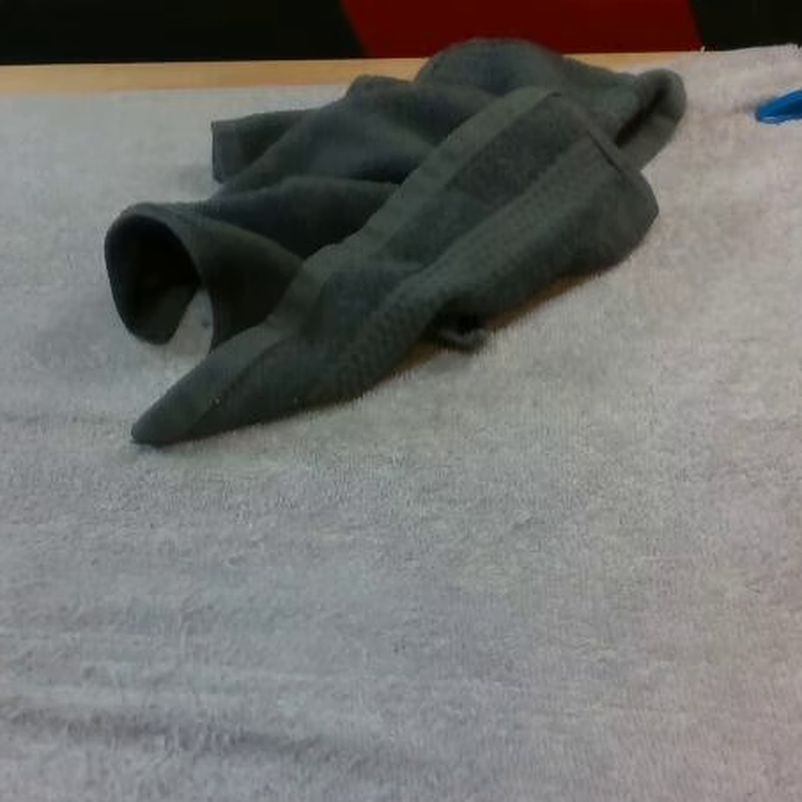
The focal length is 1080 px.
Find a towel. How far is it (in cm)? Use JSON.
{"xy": [392, 213], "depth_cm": 53.0}
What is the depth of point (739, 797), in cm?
35.9
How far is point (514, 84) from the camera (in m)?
0.596
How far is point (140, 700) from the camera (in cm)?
40.9
